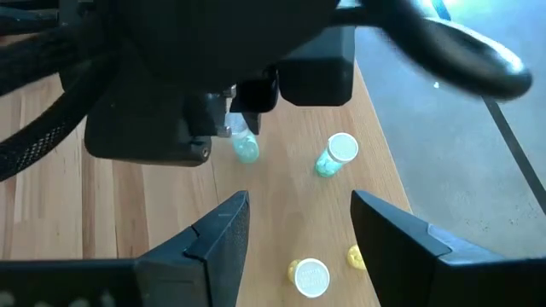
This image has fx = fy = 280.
The cap near (x=311, y=274) remains still. In the picture, must the pale green medicine bottle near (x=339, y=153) travel down or up to get to it?
Down.
As seen in the picture, which way should the gripper move horizontally to make room between itself and the pale green medicine bottle?
Left.
Should the gripper move to the right or to the left in order to line up with the cap near (x=311, y=274)?
Right.
